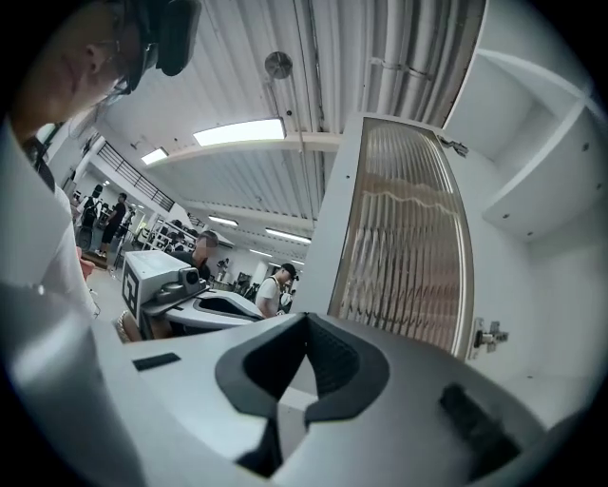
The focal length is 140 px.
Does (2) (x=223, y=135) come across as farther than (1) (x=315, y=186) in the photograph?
No

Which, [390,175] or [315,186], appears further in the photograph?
[315,186]

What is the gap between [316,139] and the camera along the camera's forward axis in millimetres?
1316

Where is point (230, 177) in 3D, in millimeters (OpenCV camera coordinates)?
(-1525, -1313, 2585)

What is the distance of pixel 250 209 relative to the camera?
369.0 cm

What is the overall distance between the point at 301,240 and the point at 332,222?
328.8 cm

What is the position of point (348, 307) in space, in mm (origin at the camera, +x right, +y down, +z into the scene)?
(54, 84, 169)

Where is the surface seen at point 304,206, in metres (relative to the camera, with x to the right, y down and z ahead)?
(-0.018, -0.721, 2.900)

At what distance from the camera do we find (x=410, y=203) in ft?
0.693

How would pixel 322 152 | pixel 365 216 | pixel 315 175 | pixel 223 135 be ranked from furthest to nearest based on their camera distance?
pixel 315 175
pixel 322 152
pixel 223 135
pixel 365 216

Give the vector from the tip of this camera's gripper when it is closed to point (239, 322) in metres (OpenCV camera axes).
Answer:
(-0.054, 0.022, 0.010)

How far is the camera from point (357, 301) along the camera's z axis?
0.559 ft

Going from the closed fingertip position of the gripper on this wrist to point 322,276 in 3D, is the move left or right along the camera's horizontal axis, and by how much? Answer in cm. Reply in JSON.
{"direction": "right", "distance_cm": 3.0}

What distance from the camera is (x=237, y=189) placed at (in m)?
2.954

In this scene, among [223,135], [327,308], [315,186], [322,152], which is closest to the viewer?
[327,308]

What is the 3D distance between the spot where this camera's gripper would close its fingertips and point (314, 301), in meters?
0.076

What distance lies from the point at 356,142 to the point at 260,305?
1.621 m

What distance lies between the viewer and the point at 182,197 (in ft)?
13.196

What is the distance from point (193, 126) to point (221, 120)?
26.08 inches

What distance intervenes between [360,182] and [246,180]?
286.0 cm

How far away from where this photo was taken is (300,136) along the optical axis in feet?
4.147

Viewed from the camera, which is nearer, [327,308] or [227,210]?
[327,308]

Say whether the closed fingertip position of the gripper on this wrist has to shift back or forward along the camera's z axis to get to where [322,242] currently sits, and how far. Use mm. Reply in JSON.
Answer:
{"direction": "forward", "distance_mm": 99}

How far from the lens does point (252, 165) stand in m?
2.170

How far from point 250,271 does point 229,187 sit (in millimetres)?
2744

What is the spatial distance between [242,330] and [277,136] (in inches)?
59.06

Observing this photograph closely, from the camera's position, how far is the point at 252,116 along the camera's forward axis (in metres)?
1.325
